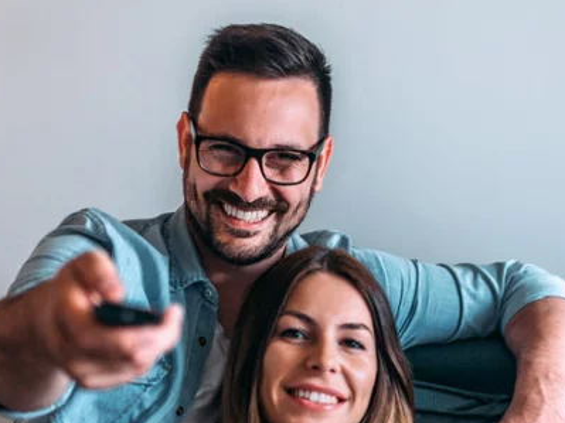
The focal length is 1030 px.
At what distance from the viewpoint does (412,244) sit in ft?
5.94

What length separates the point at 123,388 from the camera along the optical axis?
4.69ft

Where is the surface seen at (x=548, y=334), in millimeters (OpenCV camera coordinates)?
(369, 170, 1408)

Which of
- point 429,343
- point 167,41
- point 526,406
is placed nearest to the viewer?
point 526,406

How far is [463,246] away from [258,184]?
19.3 inches

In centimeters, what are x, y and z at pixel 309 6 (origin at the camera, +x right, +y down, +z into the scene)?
(5, -36, 181)

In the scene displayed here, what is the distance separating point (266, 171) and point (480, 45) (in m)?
0.50

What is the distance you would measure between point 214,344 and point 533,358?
0.46m

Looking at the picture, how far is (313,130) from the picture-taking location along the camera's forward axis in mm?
1510

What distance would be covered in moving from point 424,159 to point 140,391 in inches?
25.8

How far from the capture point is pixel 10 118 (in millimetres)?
1979

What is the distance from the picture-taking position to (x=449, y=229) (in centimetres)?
179

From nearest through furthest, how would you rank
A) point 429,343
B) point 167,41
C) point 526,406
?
point 526,406, point 429,343, point 167,41

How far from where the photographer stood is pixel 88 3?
1932mm

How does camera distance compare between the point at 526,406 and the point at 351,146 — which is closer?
the point at 526,406

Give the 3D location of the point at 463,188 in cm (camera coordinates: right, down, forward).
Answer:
(31, -4, 177)

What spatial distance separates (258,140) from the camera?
1.46m

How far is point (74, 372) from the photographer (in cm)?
88

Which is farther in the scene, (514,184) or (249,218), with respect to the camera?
(514,184)

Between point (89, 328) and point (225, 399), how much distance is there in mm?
533

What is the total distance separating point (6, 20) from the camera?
1.97 meters

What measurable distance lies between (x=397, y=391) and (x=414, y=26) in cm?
70
